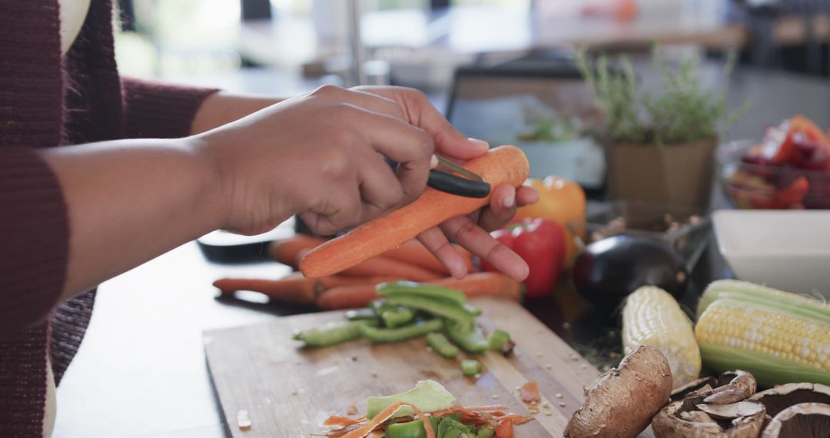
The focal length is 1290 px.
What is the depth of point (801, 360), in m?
0.944
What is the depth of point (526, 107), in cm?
150.9
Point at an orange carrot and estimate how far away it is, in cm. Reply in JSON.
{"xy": [414, 216], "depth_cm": 96.8}
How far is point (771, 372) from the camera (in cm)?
95.7
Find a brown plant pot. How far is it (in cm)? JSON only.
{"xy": [662, 173], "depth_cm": 135.7}
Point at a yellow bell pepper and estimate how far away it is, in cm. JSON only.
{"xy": [558, 207], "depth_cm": 131.7}
